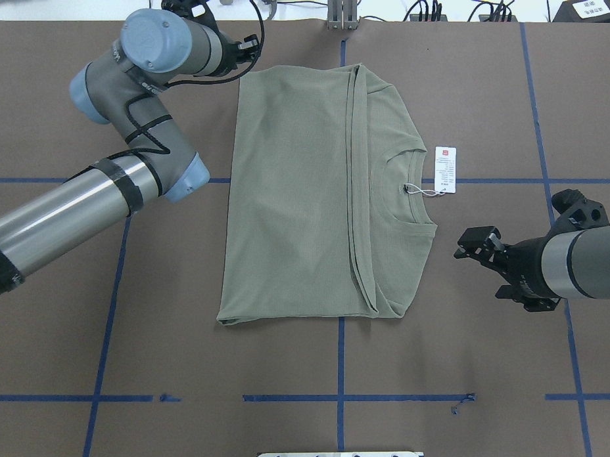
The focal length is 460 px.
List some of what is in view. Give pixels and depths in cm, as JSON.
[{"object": "aluminium frame post", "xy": [342, 14], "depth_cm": 99.1}]
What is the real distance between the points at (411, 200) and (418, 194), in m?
0.021
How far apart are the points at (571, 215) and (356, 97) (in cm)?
53.4
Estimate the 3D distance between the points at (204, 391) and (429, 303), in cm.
40.9
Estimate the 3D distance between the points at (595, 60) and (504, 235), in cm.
48.5
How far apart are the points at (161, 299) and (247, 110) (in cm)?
40.9
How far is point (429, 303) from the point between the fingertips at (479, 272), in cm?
14.9
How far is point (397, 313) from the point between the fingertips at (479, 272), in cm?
17.2
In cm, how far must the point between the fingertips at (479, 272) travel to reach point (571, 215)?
17.5
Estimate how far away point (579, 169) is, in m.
0.909
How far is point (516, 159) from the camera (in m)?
0.923
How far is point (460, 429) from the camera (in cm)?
74.1
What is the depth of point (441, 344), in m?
0.789
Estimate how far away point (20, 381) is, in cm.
76.1
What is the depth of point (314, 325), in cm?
79.7
